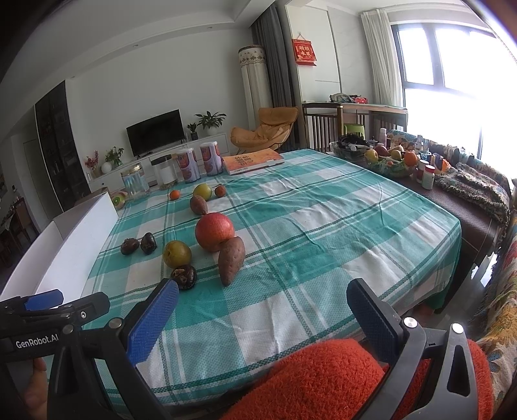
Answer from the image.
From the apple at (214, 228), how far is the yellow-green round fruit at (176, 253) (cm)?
7.3 cm
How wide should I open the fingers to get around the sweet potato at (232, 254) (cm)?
3.6 cm
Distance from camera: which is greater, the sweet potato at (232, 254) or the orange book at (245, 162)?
The orange book
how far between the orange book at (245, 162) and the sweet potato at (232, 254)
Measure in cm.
49.0 cm
